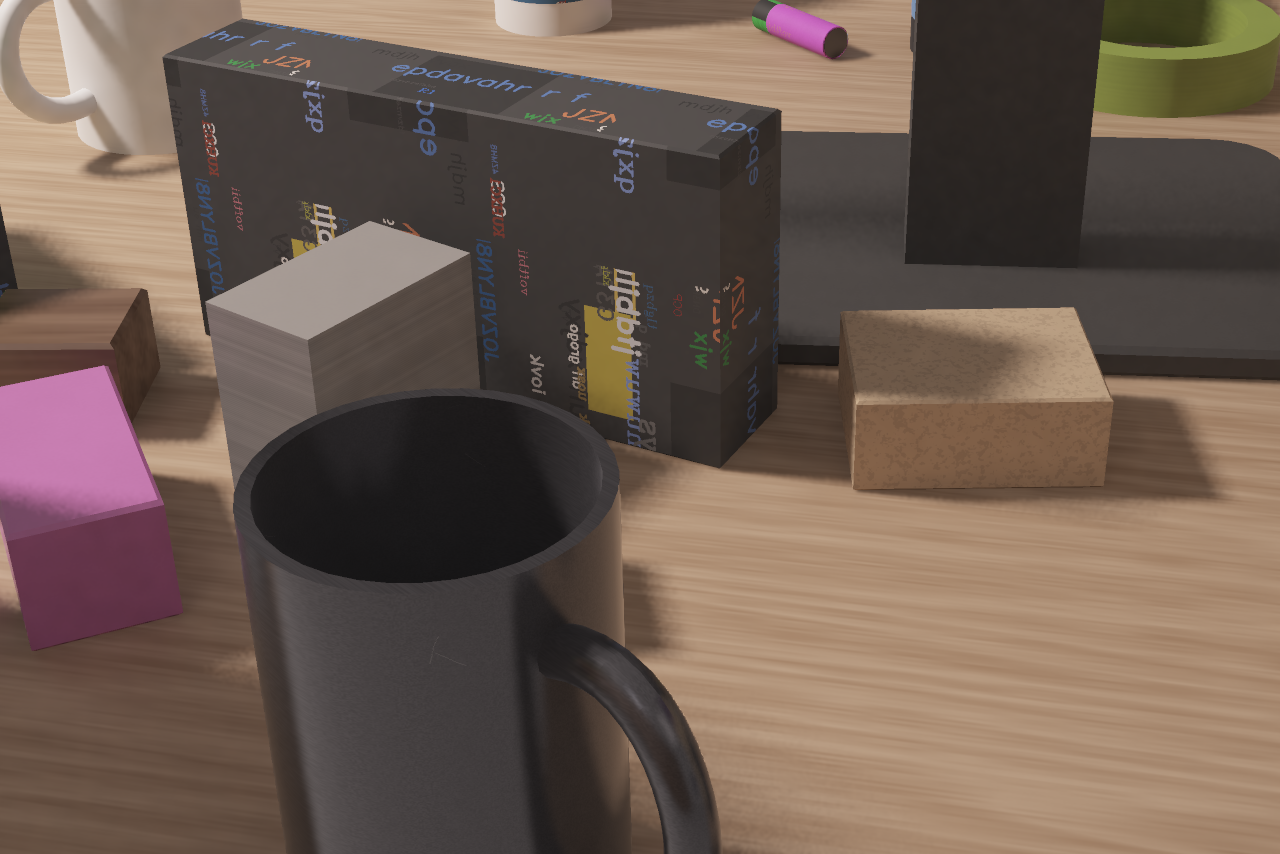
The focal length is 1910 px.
Between the spot at <409, 660> and the battery seen at <800, 28>, the distance is 21.9 in.
The distance separating the block seen at <80, 337> and the box seen at <972, 399> is roughly 9.9 in.
The box seen at <972, 399> lies at roughly 19.9 in from the camera.
The actual distance between the spot at <869, 392> and the spot at <877, 144> is close to 8.7 in.
